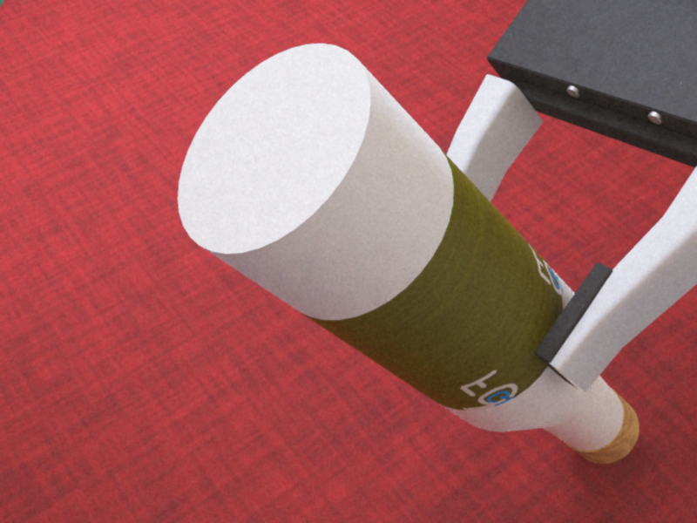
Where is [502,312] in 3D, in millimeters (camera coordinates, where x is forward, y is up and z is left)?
(254, -15, -44)

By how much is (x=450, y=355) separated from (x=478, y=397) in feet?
0.10

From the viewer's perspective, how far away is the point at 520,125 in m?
0.33

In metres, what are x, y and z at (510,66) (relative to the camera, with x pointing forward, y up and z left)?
(0.329, 0.072, -0.060)

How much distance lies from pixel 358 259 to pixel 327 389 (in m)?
0.21

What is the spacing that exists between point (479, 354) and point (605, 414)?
112 millimetres

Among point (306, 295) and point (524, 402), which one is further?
point (524, 402)

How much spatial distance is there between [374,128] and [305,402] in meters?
0.23

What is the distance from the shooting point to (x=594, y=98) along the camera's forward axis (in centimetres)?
30.5

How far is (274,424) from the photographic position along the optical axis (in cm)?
40.3

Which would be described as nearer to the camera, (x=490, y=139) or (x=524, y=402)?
(x=524, y=402)

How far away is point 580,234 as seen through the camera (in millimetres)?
469

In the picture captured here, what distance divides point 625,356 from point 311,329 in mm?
149

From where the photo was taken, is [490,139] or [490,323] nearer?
[490,323]

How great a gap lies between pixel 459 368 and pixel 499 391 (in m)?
0.02

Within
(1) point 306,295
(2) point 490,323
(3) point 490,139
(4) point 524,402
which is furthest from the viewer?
(3) point 490,139

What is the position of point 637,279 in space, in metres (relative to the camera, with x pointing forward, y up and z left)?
(0.263, -0.005, -0.085)

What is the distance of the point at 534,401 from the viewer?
0.29 metres

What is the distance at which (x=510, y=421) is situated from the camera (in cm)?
29.5

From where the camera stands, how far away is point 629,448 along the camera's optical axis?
1.215 feet

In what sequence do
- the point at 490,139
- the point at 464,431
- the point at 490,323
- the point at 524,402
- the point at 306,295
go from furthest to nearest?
the point at 464,431 → the point at 490,139 → the point at 524,402 → the point at 490,323 → the point at 306,295

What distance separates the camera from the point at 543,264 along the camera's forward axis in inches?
11.08

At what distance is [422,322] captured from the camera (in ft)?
0.78
